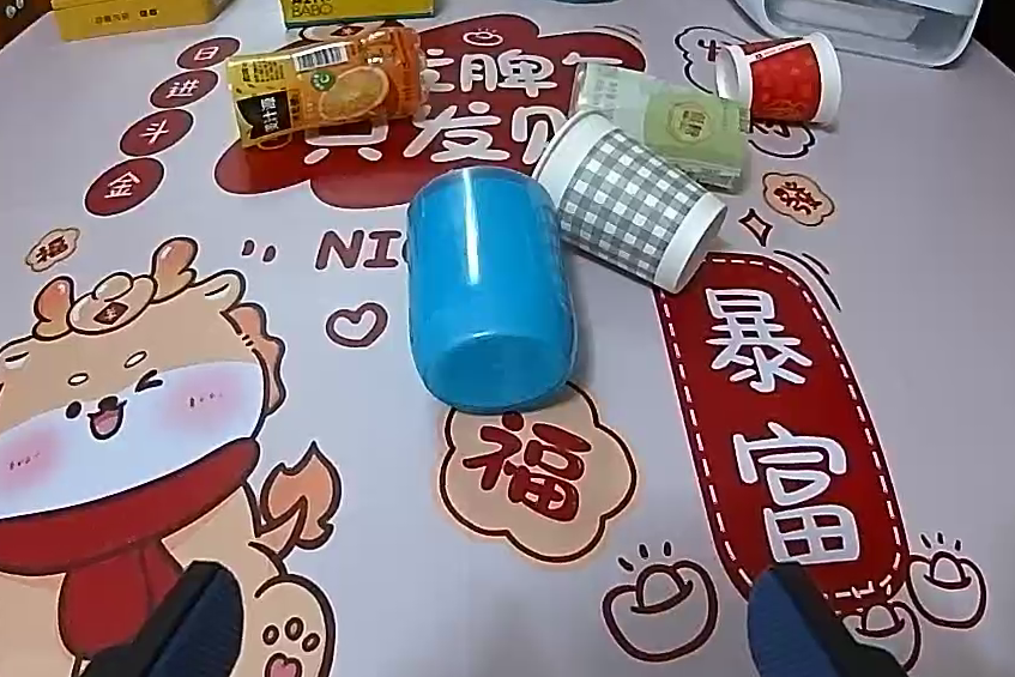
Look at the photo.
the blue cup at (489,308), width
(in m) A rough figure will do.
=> roughly 0.07 metres
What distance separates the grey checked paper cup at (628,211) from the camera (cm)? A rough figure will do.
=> 34 centimetres or so.
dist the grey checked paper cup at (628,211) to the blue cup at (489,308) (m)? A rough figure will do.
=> 0.10 metres
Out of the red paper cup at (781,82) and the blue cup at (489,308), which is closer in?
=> The closer one is the blue cup.
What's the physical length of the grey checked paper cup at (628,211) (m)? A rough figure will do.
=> About 0.09 metres, I think.
